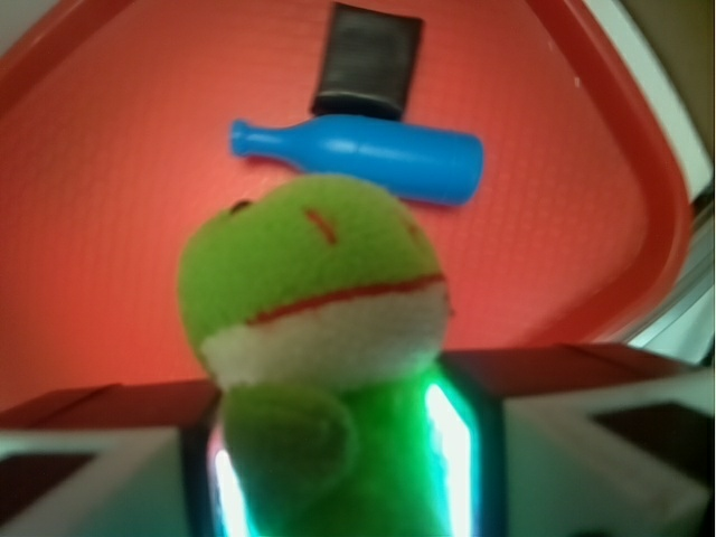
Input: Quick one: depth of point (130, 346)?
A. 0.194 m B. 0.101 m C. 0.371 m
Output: A
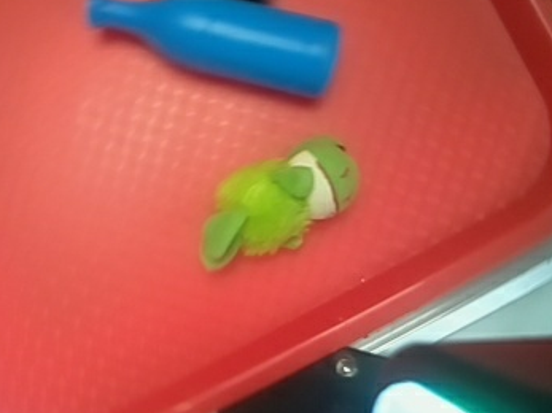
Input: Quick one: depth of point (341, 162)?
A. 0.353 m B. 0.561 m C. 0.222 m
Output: C
